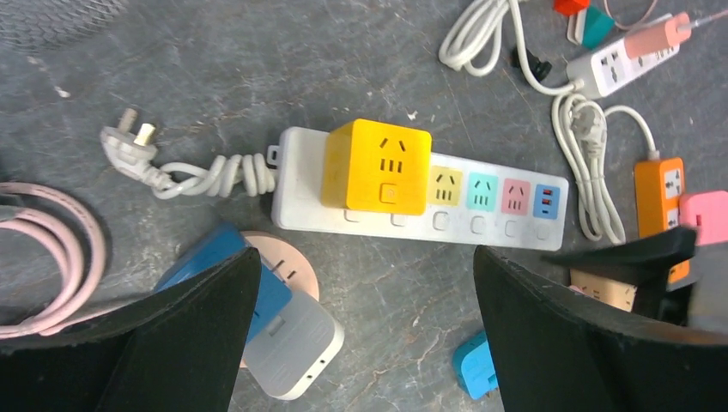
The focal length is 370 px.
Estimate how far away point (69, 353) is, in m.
0.055
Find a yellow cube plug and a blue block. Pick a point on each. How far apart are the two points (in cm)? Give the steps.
Yellow cube plug: at (378, 152), depth ≈ 24.3 cm
Blue block: at (474, 366), depth ≈ 37.7 cm
Offset in the image plane ≈ 22.3 cm
Depth offset = 37.7 − 24.3 = 13.4 cm
Distance = √(offset in the image plane² + depth offset²) = √(22.3² + 13.4²) = 26.0 cm
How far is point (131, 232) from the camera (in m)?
0.268
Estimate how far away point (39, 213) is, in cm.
23.7
